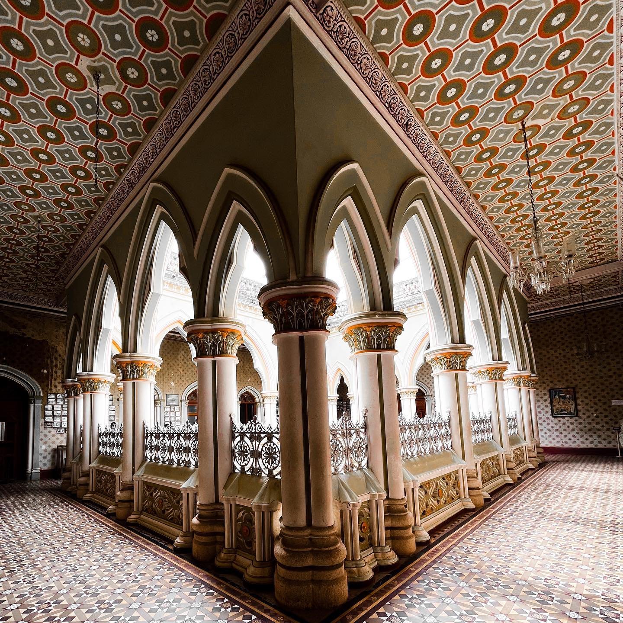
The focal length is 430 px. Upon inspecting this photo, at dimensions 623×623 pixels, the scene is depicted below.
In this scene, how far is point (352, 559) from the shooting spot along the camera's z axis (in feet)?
11.1

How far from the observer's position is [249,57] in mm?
3766

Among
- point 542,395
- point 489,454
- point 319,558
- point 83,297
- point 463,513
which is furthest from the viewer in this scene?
point 542,395

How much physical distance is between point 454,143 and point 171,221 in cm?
376

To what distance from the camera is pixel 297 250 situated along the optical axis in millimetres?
3404

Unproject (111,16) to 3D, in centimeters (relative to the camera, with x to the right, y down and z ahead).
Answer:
(-165, -243, 353)

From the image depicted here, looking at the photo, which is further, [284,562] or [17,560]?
[17,560]

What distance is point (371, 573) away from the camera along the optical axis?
3.36 meters

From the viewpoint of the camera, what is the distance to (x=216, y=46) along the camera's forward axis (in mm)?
3822

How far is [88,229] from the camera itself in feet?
24.1

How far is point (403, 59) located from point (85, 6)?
2784 mm

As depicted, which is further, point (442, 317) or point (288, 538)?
point (442, 317)

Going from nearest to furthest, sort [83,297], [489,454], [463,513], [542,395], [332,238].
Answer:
[332,238] < [463,513] < [489,454] < [83,297] < [542,395]

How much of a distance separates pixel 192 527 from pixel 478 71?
534 cm

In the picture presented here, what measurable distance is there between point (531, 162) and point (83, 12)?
5.75m

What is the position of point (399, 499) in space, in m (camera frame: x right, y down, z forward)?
(0.82, 1.75, 3.99)

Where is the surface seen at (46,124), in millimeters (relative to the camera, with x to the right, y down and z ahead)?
(-3041, -2139, 4910)

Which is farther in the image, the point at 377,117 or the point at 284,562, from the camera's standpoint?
the point at 377,117

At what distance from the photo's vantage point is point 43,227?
7383 mm

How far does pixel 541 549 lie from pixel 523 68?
474cm

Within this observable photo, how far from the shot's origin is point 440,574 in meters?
3.45

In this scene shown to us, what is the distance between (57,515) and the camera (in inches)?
249

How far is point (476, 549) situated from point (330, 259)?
27.7ft
